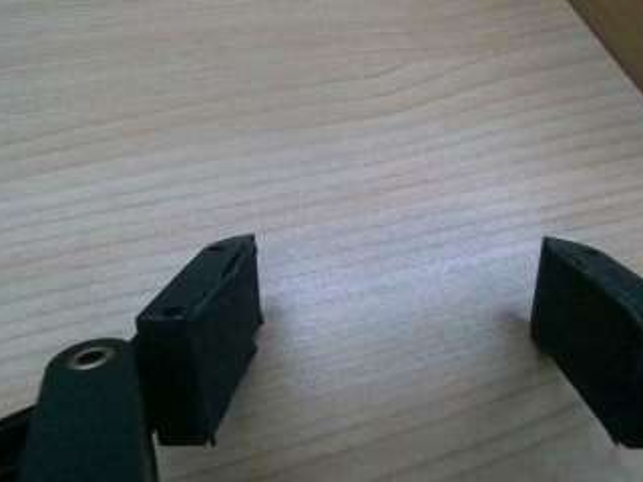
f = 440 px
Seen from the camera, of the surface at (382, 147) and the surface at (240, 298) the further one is the surface at (382, 147).
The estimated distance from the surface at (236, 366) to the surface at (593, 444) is 7.8 cm.
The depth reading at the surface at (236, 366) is 8.2 cm.
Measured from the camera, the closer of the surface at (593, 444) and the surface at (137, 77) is the surface at (593, 444).
